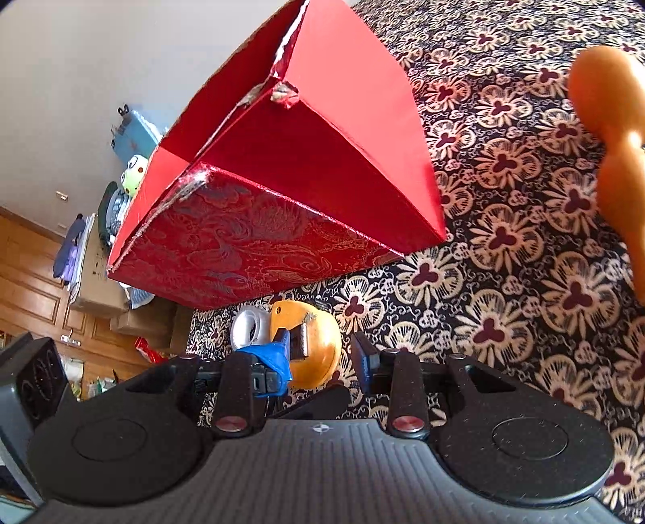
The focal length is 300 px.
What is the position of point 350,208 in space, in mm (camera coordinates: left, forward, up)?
(-13, 138, 25)

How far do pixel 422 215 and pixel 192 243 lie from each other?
0.438 feet

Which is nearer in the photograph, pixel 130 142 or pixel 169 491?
pixel 169 491

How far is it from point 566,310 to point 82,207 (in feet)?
6.218

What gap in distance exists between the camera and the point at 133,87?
24.30 inches

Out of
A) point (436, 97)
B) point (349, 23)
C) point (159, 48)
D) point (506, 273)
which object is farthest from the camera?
point (159, 48)

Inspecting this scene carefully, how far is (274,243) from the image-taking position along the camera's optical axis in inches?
6.64

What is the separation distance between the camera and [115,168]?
0.961 metres

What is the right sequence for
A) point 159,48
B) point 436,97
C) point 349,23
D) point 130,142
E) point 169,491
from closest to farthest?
point 169,491
point 349,23
point 436,97
point 159,48
point 130,142

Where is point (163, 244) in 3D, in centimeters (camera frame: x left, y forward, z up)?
(10.2, 17.3, 1.2)

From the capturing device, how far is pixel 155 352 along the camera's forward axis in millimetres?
1372

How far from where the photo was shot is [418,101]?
216mm

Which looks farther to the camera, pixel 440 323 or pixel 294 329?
pixel 294 329

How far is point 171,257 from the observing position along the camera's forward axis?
19.3 cm

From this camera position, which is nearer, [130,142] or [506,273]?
[506,273]

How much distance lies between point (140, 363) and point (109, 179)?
165.2cm

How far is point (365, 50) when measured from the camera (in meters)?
0.159

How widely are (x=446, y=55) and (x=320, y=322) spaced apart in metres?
0.256

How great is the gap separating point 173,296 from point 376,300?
217mm

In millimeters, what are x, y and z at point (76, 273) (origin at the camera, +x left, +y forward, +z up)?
(949, 874, -42)

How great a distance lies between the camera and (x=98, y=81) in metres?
0.572

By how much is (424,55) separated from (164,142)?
1.046 ft

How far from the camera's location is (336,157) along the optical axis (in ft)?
0.357
